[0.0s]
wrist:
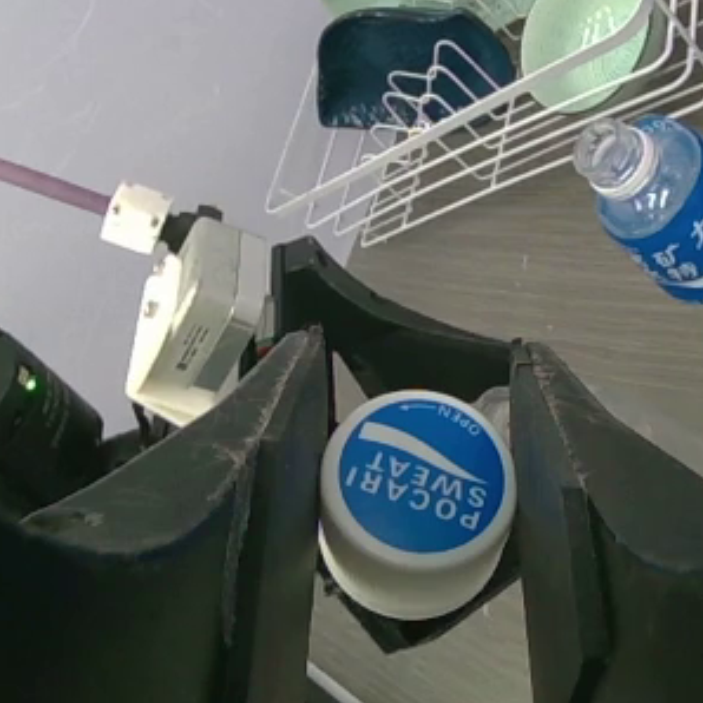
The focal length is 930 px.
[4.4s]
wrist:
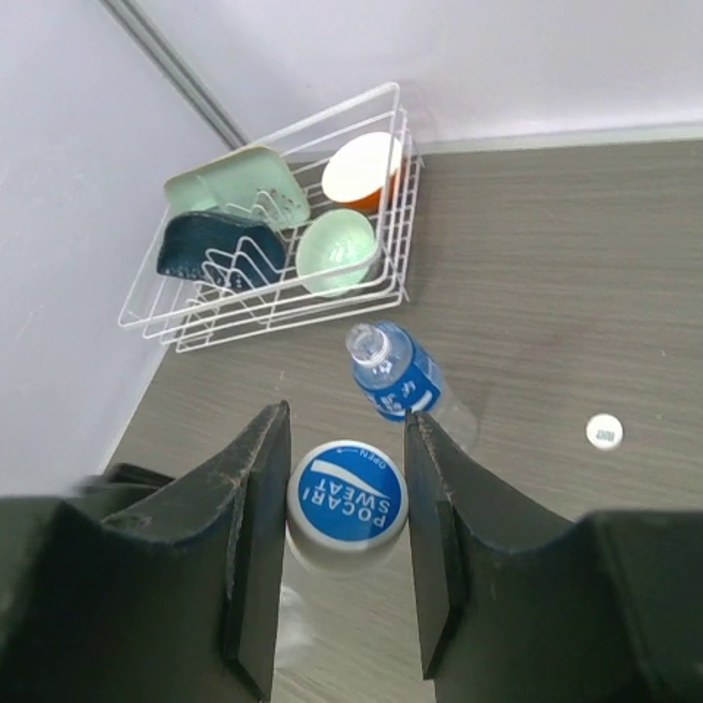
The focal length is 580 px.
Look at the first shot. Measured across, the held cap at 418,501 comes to three centimetres.
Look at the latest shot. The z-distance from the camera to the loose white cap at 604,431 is fifty-three centimetres.
